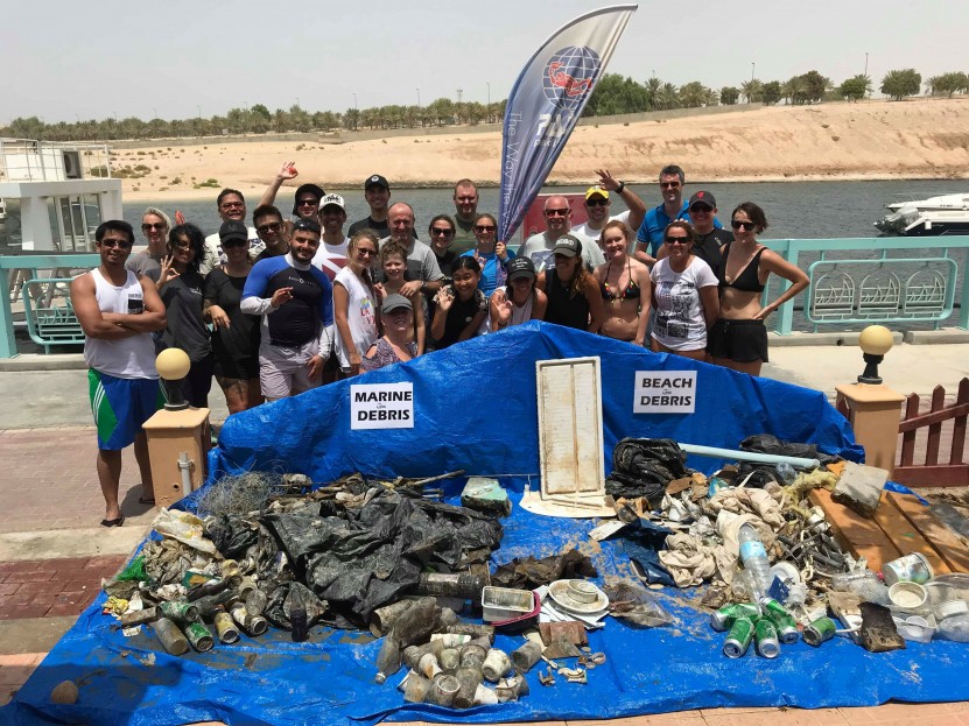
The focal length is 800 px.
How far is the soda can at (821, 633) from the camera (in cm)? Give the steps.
Endpoints: (804, 640), (834, 621)
True size ≈ 17.5 cm
Size in pixels = √((834 - 804)² + (640 - 621)²) = 36 px
Distance = focal length · true size / size in pixels = 800 · 17.5 / 36 = 388.9 cm
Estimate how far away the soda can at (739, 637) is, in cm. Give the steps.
Endpoints: (749, 618), (729, 658)
True size ≈ 20.9 cm
Size in pixels = √((749 - 729)² + (658 - 618)²) = 45 px
Distance = focal length · true size / size in pixels = 800 · 20.9 / 45 = 371.6 cm
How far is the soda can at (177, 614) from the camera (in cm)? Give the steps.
Endpoints: (160, 612), (198, 612)
True size ≈ 18.9 cm
Size in pixels = 198 - 160 = 38 px
Distance = focal length · true size / size in pixels = 800 · 18.9 / 38 = 397.9 cm
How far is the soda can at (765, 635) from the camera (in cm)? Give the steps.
Endpoints: (763, 618), (769, 659)
True size ≈ 19.5 cm
Size in pixels = √((769 - 763)² + (659 - 618)²) = 41 px
Distance = focal length · true size / size in pixels = 800 · 19.5 / 41 = 380.5 cm
